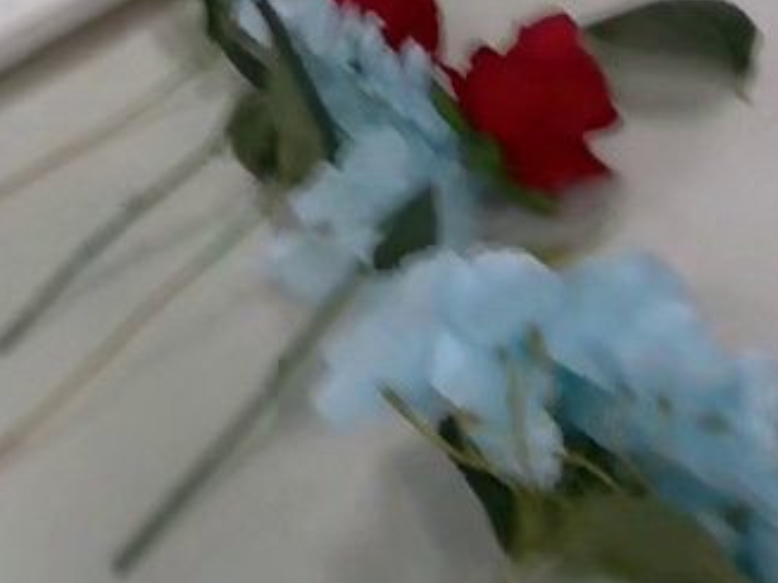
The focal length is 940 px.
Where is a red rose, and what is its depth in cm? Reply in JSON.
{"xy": [403, 3], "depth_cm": 47.8}
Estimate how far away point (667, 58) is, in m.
0.499
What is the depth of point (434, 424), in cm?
34.4
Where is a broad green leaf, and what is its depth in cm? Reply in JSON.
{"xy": [712, 29], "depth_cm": 47.9}
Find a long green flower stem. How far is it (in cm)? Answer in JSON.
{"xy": [291, 362], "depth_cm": 44.3}
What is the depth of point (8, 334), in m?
0.518
